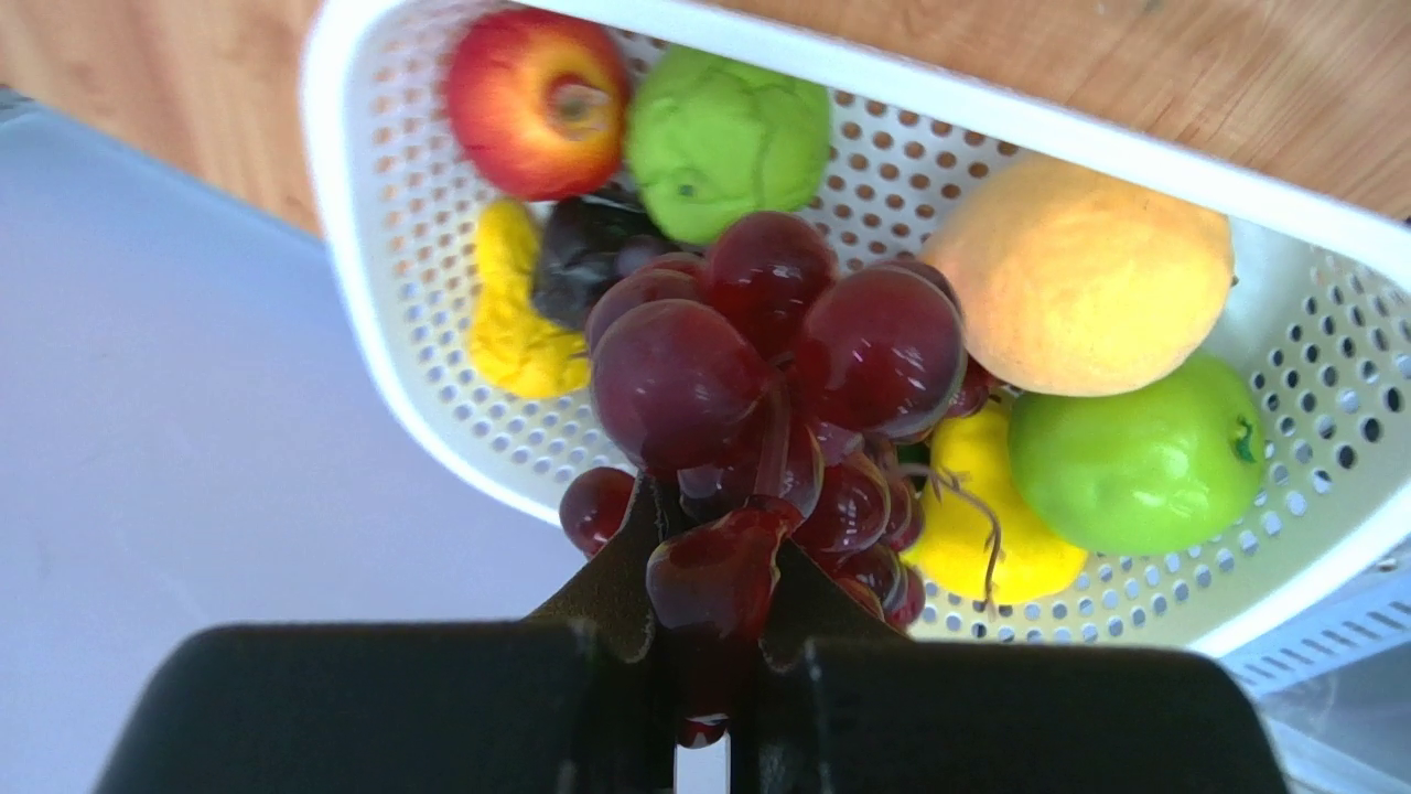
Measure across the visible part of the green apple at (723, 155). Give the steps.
Physical size: about 6.4 cm
Opposite edges: (627, 128), (819, 182)
Apparent size = sqrt((819 - 627)^2 + (182 - 128)^2) = 199 px
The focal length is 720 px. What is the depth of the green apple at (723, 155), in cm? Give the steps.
Depth = focal length * physical size / apparent size = 720 * 6.4 / 199 = 23.2 cm
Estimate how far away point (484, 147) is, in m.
0.232
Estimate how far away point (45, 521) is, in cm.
32.8
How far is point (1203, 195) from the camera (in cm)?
16.0
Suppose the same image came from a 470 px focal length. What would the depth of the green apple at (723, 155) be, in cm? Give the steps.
Depth = focal length * physical size / apparent size = 470 * 6.4 / 199 = 15.1 cm
